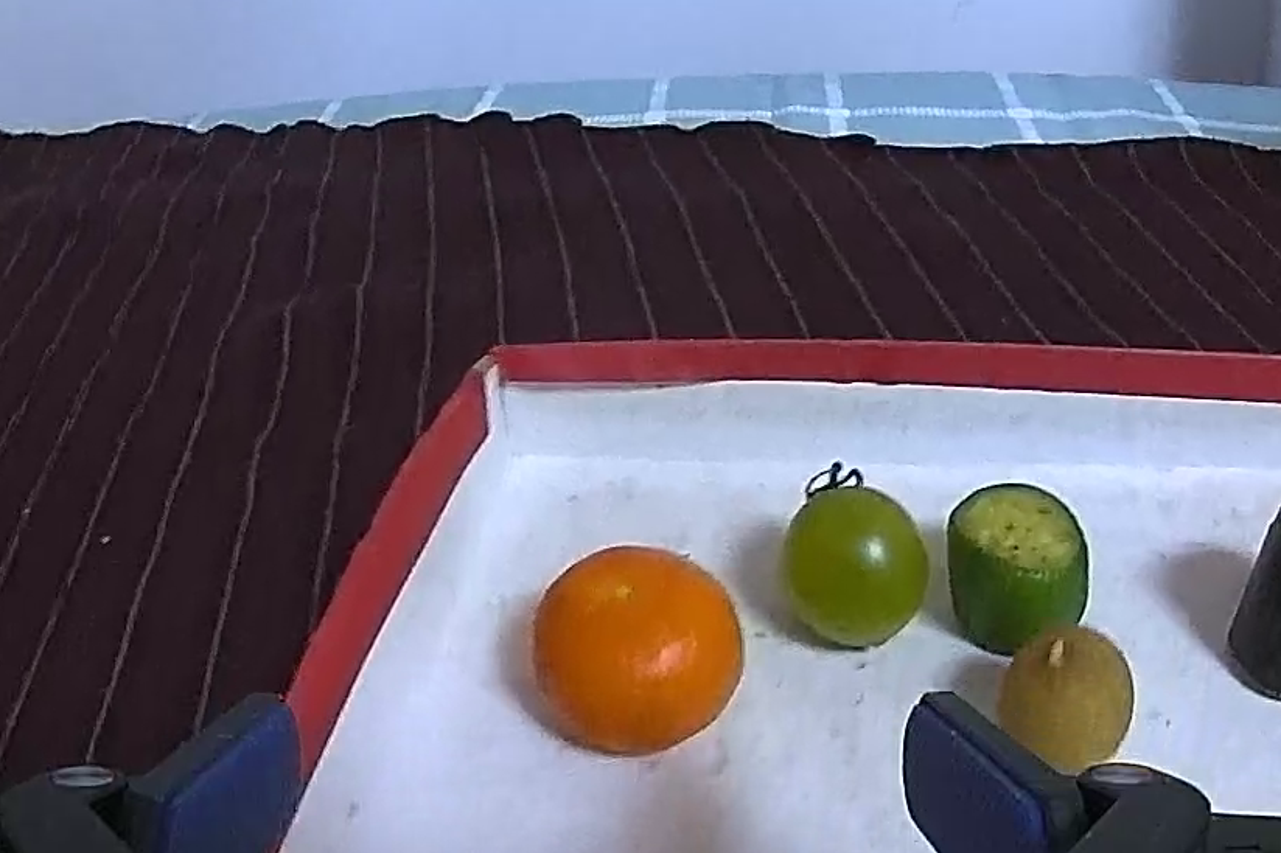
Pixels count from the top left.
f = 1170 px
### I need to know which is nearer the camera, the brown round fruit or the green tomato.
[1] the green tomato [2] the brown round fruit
[2] the brown round fruit

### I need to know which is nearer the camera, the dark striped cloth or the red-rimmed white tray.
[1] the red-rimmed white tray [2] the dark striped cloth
[1] the red-rimmed white tray

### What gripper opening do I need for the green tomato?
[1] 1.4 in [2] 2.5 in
[1] 1.4 in

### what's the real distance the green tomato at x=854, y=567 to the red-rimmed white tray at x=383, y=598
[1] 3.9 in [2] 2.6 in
[1] 3.9 in

